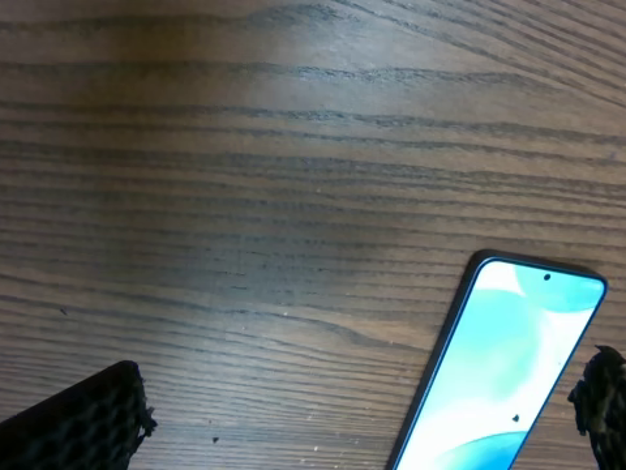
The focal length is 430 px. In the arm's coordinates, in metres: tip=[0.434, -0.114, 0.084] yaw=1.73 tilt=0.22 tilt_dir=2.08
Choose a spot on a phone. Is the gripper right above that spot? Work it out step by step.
Phone: pixel (528, 299)
Where the gripper would land: (303, 238)
Error right in the image ≈ 0.106 m
Error up in the image ≈ -0.035 m
Image right, in the arm's axes = (cos(yaw), sin(yaw)) = (cos(1.73), sin(1.73)) = (-0.159, 0.987)
Image up, in the arm's axes = (-sin(yaw), cos(yaw)) = (-0.987, -0.159)
Move = error right × image right + error up × image up = 0.106 × (-0.159, 0.987) + (-0.035) × (-0.987, -0.159) = (0.018, 0.110) m
Target = tip + move = (0.434, -0.114) + (0.018, 0.110) = (0.452, -0.004) m
Length of the move = √(0.018² + 0.110²) = 0.111 m
Lined up (within 0.02 m)? 0.111 ≥ 0.02, so no
